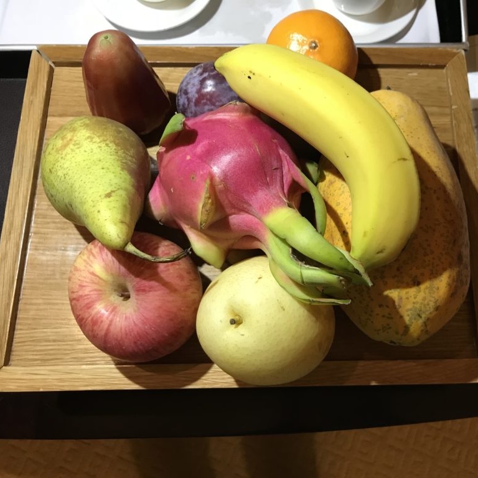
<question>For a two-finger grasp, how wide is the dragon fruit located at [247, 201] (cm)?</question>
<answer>I'd say 8.4 centimetres.</answer>
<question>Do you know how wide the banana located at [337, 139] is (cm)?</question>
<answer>I'd estimate 4.3 centimetres.</answer>
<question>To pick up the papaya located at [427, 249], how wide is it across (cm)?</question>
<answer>Looks like 8.9 centimetres.</answer>
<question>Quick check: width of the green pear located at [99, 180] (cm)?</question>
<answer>Approximately 6.8 centimetres.</answer>
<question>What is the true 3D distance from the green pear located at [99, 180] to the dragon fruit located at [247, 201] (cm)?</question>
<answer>Estimated: 9.2 centimetres.</answer>
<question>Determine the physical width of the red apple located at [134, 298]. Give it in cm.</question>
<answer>Probably around 8.2 centimetres.</answer>
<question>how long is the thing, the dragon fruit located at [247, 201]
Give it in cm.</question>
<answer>I'd say 15.2 centimetres.</answer>
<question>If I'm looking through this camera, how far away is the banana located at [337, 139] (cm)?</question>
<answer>Somewhere near 33.7 centimetres.</answer>
